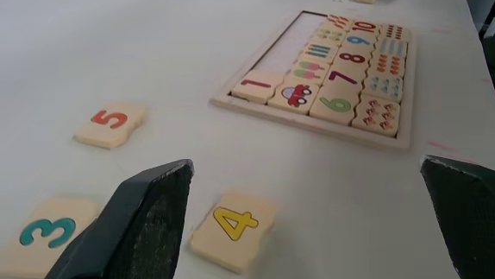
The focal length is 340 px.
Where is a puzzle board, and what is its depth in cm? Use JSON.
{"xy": [296, 42], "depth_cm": 30.3}
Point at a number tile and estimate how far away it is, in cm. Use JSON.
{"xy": [112, 125], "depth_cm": 19.6}
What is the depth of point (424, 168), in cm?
10.0
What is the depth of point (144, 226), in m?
0.07
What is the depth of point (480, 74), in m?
0.29
